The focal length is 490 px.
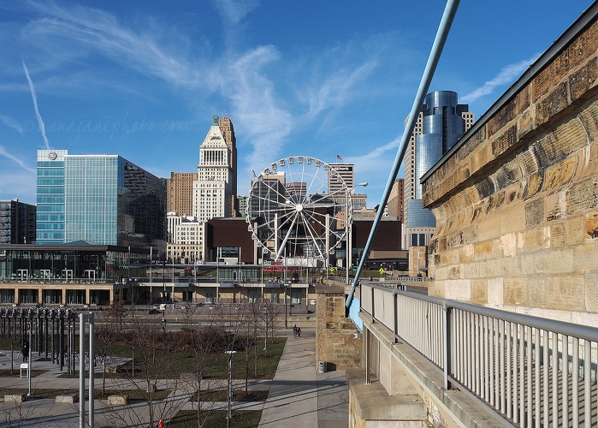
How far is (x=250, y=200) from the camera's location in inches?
2820

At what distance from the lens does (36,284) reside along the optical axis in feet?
193

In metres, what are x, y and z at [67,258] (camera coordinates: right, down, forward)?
(-30.69, 5.94, 65.00)

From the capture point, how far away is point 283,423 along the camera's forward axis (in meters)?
17.5

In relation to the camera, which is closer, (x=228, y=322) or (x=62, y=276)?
(x=228, y=322)

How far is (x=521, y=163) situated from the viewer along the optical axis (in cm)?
436

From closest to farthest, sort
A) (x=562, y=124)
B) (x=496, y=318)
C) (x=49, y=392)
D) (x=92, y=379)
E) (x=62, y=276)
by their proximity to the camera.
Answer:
(x=496, y=318), (x=562, y=124), (x=92, y=379), (x=49, y=392), (x=62, y=276)

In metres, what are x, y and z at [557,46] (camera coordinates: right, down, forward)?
(1.81, -1.17, 3.45)

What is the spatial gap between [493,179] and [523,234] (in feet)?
2.99

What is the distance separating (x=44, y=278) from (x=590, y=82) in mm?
68815

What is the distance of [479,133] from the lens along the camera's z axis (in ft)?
16.9

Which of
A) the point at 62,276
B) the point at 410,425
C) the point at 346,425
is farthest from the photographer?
the point at 62,276

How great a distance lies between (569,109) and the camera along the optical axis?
3.41 m

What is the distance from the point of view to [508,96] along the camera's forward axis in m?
4.34

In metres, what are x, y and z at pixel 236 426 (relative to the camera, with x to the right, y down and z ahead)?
(-2.18, 7.41, 17.12)

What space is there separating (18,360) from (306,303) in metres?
31.8

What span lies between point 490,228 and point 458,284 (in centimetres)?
130

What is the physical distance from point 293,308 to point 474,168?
4829 cm

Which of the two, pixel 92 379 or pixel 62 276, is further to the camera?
pixel 62 276

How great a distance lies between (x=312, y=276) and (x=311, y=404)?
5483 cm

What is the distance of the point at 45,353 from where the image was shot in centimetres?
3112

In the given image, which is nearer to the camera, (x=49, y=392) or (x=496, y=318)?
(x=496, y=318)

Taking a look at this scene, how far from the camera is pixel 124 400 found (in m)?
19.4
